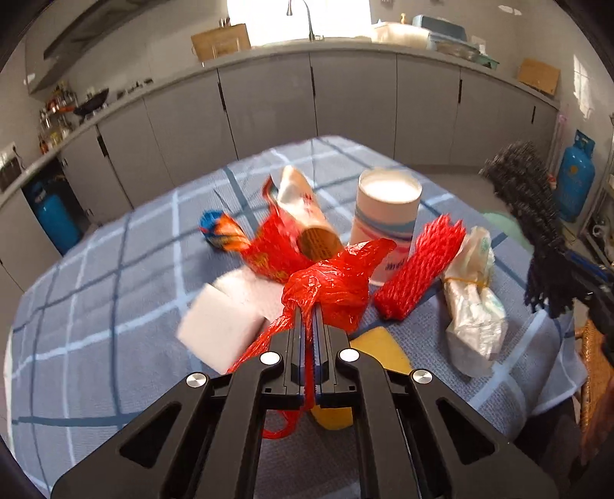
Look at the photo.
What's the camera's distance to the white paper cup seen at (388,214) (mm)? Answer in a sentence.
From where the picture was taken, the white paper cup seen at (388,214) is about 165 mm away.

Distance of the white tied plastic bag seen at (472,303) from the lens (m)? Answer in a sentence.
From the viewpoint of this photo, the white tied plastic bag seen at (472,303) is 0.139 m away.

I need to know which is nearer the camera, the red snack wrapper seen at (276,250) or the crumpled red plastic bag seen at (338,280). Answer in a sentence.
Out of the red snack wrapper seen at (276,250) and the crumpled red plastic bag seen at (338,280), closest to the camera is the crumpled red plastic bag.

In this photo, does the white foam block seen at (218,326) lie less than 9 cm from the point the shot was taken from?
no

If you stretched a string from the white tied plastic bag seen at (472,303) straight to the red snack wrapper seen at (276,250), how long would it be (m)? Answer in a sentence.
The direct distance between the white tied plastic bag seen at (472,303) and the red snack wrapper seen at (276,250) works out to 0.155 m.

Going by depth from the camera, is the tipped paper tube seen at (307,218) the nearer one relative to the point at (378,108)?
yes

